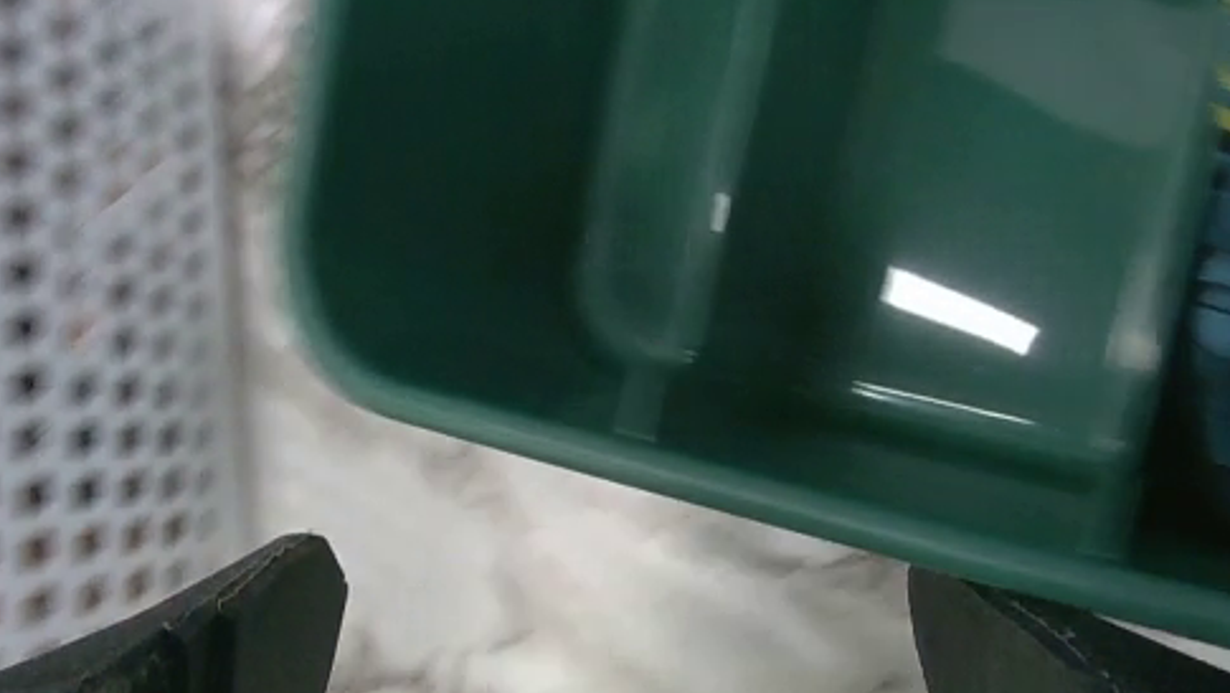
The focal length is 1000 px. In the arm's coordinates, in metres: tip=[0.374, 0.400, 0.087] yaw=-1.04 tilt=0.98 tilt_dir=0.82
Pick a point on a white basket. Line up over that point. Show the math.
White basket: pixel (26, 1)
Where the gripper would land: (754, 540)
Offset right in the picture ≈ -0.111 m
Offset up in the picture ≈ 0.102 m
Picture right, in the arm's axes = (cos(yaw), sin(yaw)) = (cos(-1.04), sin(-1.04)) = (0.506, -0.862)
Picture up, in the arm's axes = (-sin(yaw), cos(yaw)) = (0.862, 0.506)
Move = offset right × picture right + offset up × picture up = -0.111 × (0.506, -0.862) + 0.102 × (0.862, 0.506) = (0.032, 0.147) m
Goal = tip + move = (0.374, 0.400) + (0.032, 0.147) = (0.406, 0.547) m
Length of the move = √(0.032² + 0.147²) = 0.150 m
Already lined up (within 0.02 m)? 0.150 ≥ 0.02, so no
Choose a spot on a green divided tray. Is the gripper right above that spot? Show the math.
Green divided tray: pixel (754, 158)
Where the gripper would land: (754, 540)
Offset right in the picture ≈ 0.014 m
Offset up in the picture ≈ 0.069 m
Picture right, in the arm's axes = (cos(yaw), sin(yaw)) = (cos(-1.04), sin(-1.04)) = (0.506, -0.862)
Picture up, in the arm's axes = (-sin(yaw), cos(yaw)) = (0.862, 0.506)
Move = offset right × picture right + offset up × picture up = 0.014 × (0.506, -0.862) + 0.069 × (0.862, 0.506) = (0.067, 0.023) m
Goal = tip + move = (0.374, 0.400) + (0.067, 0.023) = (0.441, 0.423) m
Length of the move = √(0.067² + 0.023²) = 0.071 m
Lined up (within 0.02 m)? 0.071 ≥ 0.02, so no
